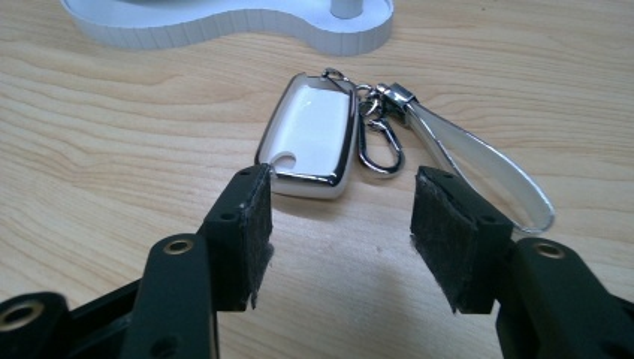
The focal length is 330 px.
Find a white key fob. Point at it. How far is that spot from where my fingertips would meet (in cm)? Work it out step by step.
Where the fingertips would meet: pixel (342, 198), depth: about 11.2 cm
White key fob: pixel (307, 142), depth: about 14.5 cm
Ahead = object depth - fingertip depth = 14.5 - 11.2 = 3.3 cm
Right of the fingertips: about -1.3 cm
Down from the fingertips: about -2.3 cm
Distance = sqrt(ahead^2 + right^2 + down^2) = sqrt(3.3^2 + (-1.3)^2 + (-2.3)^2) = 4.2 cm
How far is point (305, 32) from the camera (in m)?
0.201
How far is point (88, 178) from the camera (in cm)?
15.5
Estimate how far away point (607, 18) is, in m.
0.208
